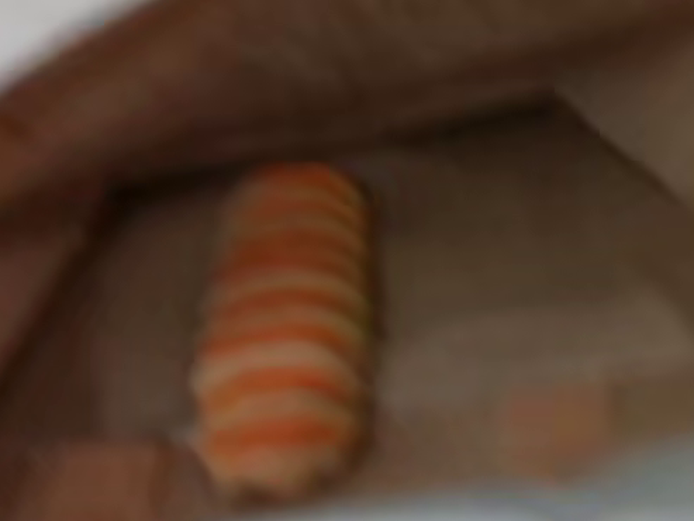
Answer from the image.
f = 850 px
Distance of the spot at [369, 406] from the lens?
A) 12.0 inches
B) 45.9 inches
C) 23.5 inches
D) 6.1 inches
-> A) 12.0 inches
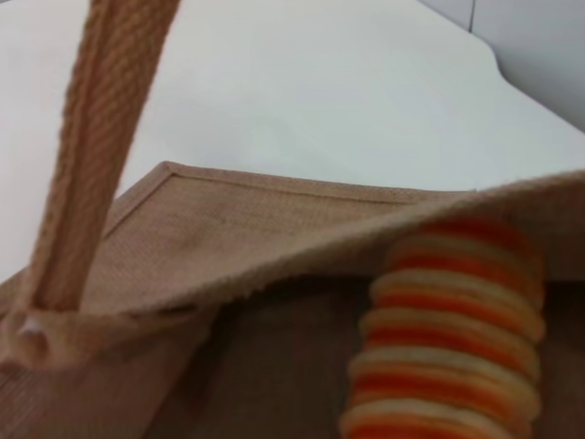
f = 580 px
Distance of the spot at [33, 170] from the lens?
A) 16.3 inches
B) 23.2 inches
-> A) 16.3 inches
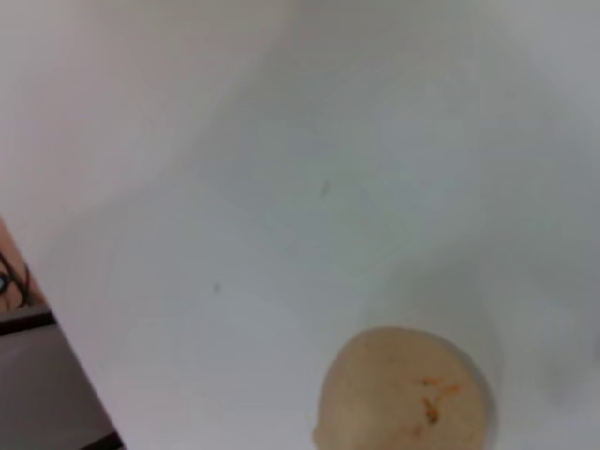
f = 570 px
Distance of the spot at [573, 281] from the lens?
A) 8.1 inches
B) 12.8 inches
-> A) 8.1 inches
